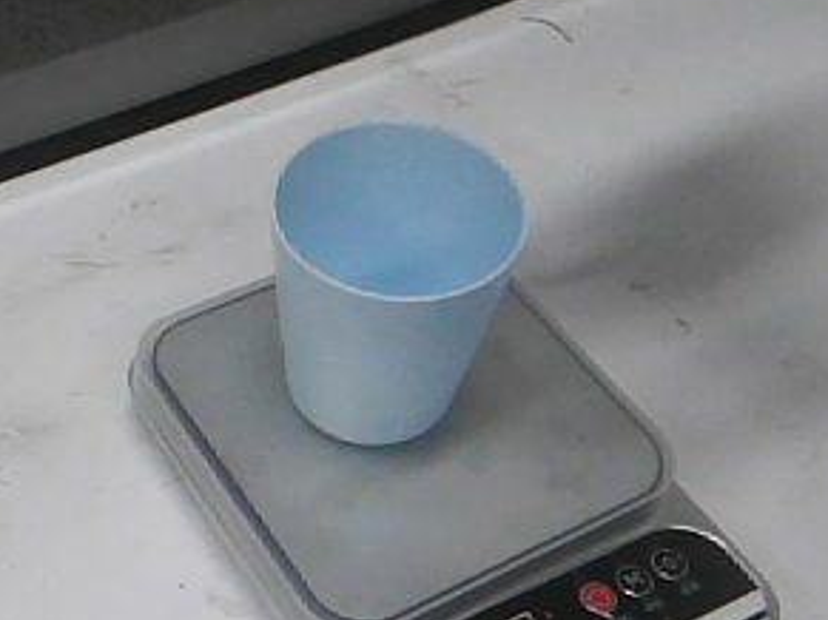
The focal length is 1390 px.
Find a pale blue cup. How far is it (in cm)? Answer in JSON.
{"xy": [399, 217], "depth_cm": 44.0}
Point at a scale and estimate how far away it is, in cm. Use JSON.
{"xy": [468, 575], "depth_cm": 43.3}
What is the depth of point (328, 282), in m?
0.39
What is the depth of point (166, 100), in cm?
62.3
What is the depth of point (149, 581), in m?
0.47
